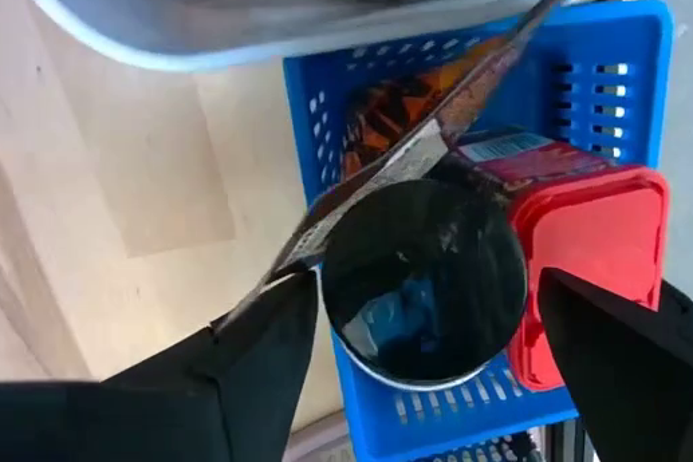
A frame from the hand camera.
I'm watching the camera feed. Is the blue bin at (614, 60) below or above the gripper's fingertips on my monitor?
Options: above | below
above
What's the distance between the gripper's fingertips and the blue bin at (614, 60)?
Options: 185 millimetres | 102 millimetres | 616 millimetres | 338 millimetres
102 millimetres
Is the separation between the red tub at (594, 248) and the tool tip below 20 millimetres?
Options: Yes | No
No
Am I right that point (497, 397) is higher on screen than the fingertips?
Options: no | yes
no
